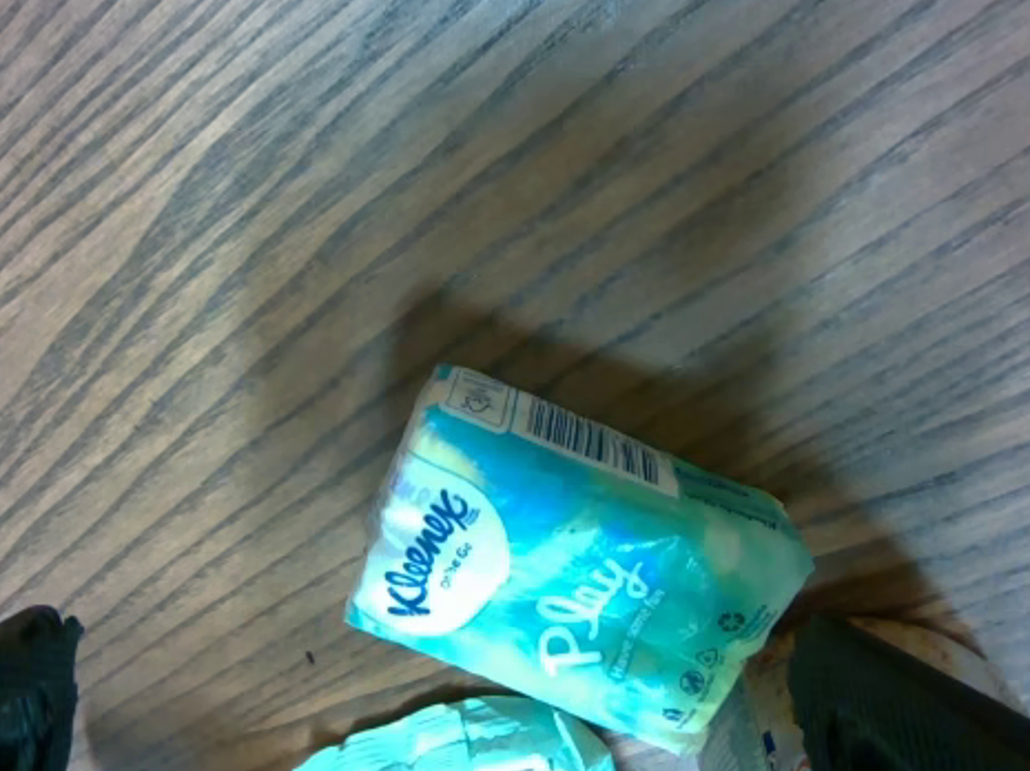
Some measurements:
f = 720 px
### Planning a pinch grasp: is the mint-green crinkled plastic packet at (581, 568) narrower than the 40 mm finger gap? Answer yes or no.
No

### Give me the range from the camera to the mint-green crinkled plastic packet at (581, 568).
About 12.7 cm from the camera.

